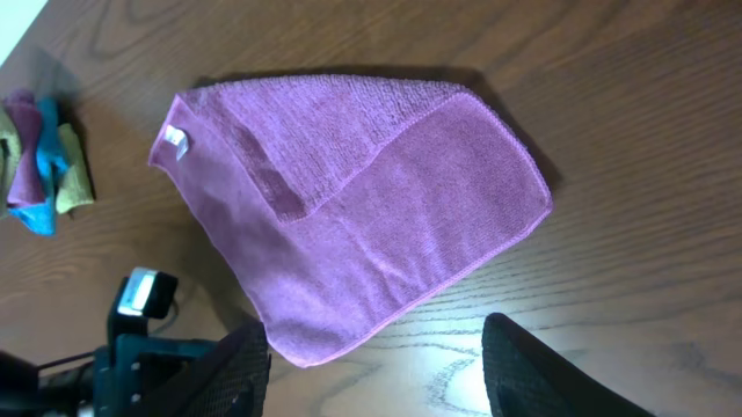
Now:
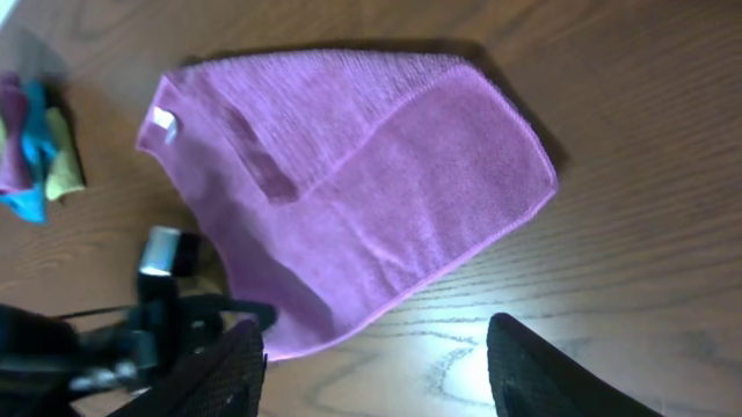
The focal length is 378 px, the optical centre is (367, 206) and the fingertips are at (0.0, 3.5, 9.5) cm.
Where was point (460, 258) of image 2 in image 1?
[461, 273]
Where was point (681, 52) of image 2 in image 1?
[666, 82]
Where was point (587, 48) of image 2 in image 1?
[580, 77]
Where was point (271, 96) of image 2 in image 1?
[281, 117]
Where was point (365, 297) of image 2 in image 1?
[369, 309]
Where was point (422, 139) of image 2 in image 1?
[425, 160]
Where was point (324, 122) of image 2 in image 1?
[331, 142]
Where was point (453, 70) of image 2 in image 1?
[455, 96]
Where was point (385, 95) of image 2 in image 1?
[390, 119]
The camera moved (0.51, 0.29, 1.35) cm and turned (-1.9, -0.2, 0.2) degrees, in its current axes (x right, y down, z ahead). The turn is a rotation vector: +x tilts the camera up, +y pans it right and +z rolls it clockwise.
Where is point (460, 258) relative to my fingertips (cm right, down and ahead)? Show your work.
In image 1: (461, 273)
Lens distortion: small
Without the rotation = (461, 273) rotated by (1.9, 0.2, -0.2) degrees = (462, 260)
Parallax in x = 462 - 460 = 2 px, too small to triangulate
Depth by eye ~ 25.9 cm
Right of the camera = (x - centre x) * depth / focal length = (460 - 367) * 25.9 / 378 = 6.4 cm
Down from the camera = (y - centre y) * depth / focal length = (258 - 206) * 25.9 / 378 = 3.6 cm
From the fingertips = (right, down, depth) - fingertips = (6.4, 3.6, 25.9) - (0.0, 3.5, 9.5) = (6.4, 0.1, 16.4) cm
Is that point where the fingertips would close? no
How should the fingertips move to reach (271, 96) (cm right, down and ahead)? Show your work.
In image 1: (281, 117)
Lens distortion: small
Without the rotation = (281, 117) rotated by (1.9, 0.2, -0.2) degrees = (281, 104)
Parallax in x = 281 - 271 = 10 px
Pixels from centre = 281 - 367 = -86 px
Depth = (focal length * move right - pixels from centre * move ahead) / parallax = (378 * 0.51 - (-86) * 1.35) / 10 = (192.78 - (-116.1)) / 10 = 308.88 / 10 = 30.9 cm
Right of the camera = (x - centre x) * depth / focal length = (271 - 367) * 30.9 / 378 = -7.8 cm
Down from the camera = (y - centre y) * depth / focal length = (96 - 206) * 30.9 / 378 = -9.0 cm
From the fingertips = (right, down, depth) - fingertips = (-7.8, -9.0, 30.9) - (0.0, 3.5, 9.5) = (-7.8, -12.5, 21.4) cm
Is that point where the fingertips would close? no
